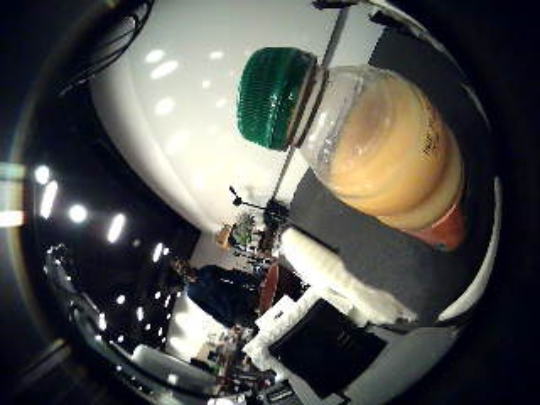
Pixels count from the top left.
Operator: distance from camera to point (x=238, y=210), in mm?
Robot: 1888 millimeters
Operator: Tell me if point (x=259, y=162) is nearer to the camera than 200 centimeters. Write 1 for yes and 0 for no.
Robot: 1
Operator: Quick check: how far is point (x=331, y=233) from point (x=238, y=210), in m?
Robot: 1.689 meters
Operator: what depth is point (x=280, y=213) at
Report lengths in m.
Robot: 1.321 meters
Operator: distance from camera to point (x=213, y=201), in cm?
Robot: 195.7 centimeters
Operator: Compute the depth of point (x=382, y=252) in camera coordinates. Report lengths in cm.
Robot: 14.4 centimeters
